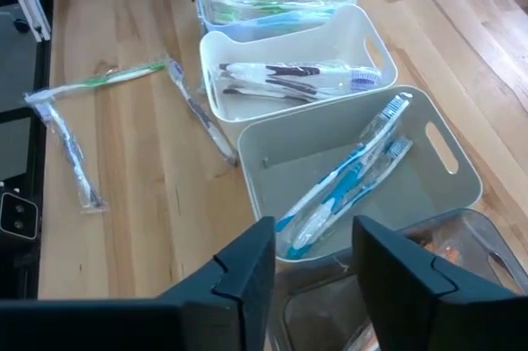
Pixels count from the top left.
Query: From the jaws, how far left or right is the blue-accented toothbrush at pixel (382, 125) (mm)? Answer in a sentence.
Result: The TCP must translate sideways to align with the blue-accented toothbrush at pixel (382, 125), by 79 mm right.
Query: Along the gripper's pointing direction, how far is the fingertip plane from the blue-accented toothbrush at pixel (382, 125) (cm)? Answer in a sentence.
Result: For the fingertips to be even with the blue-accented toothbrush at pixel (382, 125), the arm must advance 22.0 cm.
